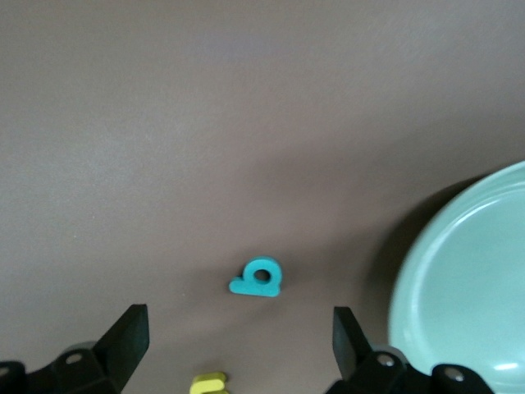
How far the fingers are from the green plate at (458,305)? 14.5 centimeters
